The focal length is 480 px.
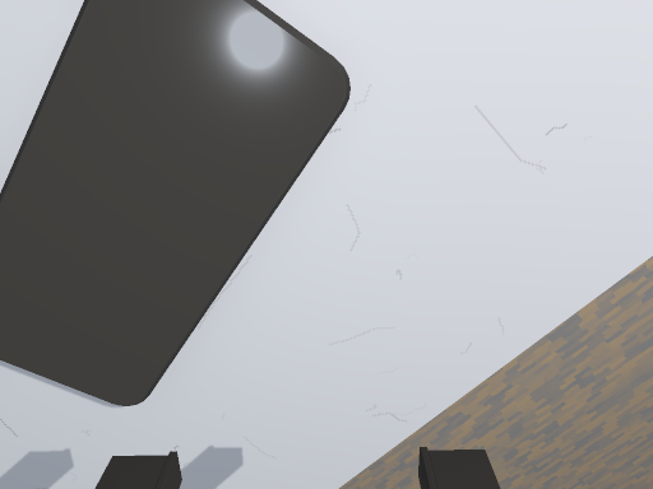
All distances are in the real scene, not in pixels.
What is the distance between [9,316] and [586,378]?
1219 mm

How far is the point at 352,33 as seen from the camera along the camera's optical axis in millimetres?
149

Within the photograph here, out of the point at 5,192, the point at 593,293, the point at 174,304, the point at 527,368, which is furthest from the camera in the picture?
the point at 527,368

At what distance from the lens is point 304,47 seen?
0.466ft

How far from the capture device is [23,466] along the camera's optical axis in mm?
218

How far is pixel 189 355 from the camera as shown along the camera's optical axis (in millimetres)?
198

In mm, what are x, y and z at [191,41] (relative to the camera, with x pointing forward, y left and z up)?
(139, 39, 59)

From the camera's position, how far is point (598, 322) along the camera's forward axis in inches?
41.21

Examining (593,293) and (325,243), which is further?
(593,293)

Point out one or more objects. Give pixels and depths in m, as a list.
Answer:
- phone (151,182): 0.156 m

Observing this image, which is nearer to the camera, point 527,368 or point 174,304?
point 174,304

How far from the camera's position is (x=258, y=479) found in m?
0.235

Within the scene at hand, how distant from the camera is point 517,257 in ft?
0.624

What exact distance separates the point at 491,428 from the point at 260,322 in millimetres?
1139

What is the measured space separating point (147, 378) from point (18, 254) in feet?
0.218

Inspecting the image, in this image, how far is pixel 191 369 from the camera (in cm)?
20.2

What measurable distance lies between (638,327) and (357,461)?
106.8 centimetres

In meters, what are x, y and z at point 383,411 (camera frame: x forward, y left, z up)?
(0.222, -0.026, -0.077)
